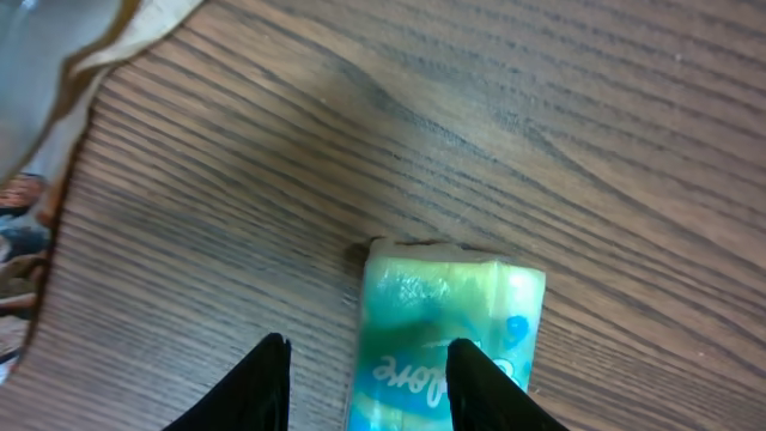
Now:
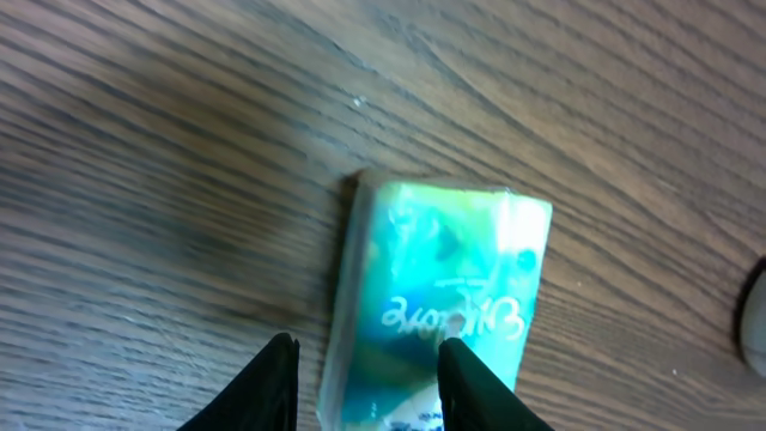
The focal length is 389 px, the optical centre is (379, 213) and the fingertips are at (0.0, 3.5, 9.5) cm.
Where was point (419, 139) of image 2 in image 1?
[533, 214]
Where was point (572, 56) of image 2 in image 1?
[688, 134]
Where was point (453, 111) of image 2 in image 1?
[564, 190]
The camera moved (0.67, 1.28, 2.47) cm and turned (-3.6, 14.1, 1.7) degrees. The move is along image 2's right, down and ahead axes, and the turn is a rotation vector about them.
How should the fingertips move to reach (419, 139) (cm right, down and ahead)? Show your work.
Match in image 1: (533, 214)
Lens distortion: small
Without the rotation = (533, 214) rotated by (3.6, -14.1, -1.7) degrees = (430, 187)
Shift in y = 187 - 139 = 48 px
Pixels from centre = 187 - 213 = -26 px
Depth = (focal length × move down - pixels from centre × move ahead) / shift = (389 × 1.28 - (-26) × 2.47) / 48 = (497.92 - (-64.22)) / 48 = 562.14 / 48 = 11.7 cm
Right of the camera = (x - centre x) × depth / focal length = (419 - 379) × 11.7 / 389 = 1.2 cm
Down from the camera = (y - centre y) × depth / focal length = (139 - 213) × 11.7 / 389 = -2.2 cm
From the fingertips = (right, down, depth) - fingertips = (1.2, -2.2, 11.7) - (0.0, 3.5, 9.5) = (1.2, -5.7, 2.2) cm
Between the fingers? no
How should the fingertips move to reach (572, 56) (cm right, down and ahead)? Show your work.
Match in image 1: (688, 134)
Lens distortion: small
Without the rotation = (688, 134) rotated by (3.6, -14.1, -1.7) degrees = (556, 114)
Shift in y = 114 - 56 = 58 px
Pixels from centre = 114 - 213 = -99 px
Depth = (focal length × move down - pixels from centre × move ahead) / shift = (389 × 1.28 - (-99) × 2.47) / 58 = (497.92 - (-244.53)) / 58 = 742.45 / 58 = 12.8 cm
Right of the camera = (x - centre x) × depth / focal length = (572 - 379) × 12.8 / 389 = 6.4 cm
Down from the camera = (y - centre y) × depth / focal length = (56 - 213) × 12.8 / 389 = -5.2 cm
From the fingertips = (right, down, depth) - fingertips = (6.4, -5.2, 12.8) - (0.0, 3.5, 9.5) = (6.4, -8.7, 3.3) cm
Between the fingers? no
